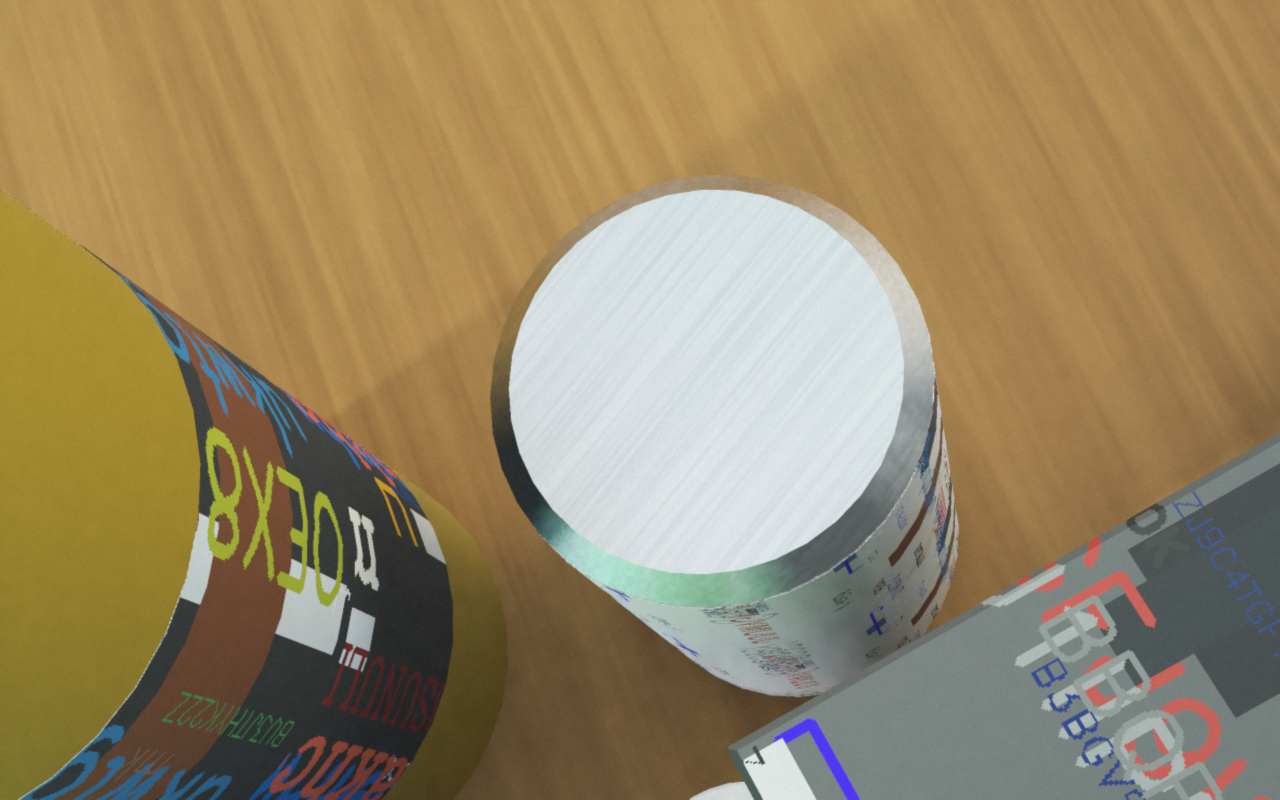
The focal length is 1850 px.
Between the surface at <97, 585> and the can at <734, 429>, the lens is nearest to the surface at <97, 585>.
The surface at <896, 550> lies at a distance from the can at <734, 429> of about 3.7 centimetres.
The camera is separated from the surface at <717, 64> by 41.6 centimetres.
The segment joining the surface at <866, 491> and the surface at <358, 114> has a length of 21.2 centimetres.
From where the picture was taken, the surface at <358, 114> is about 43.0 centimetres away.
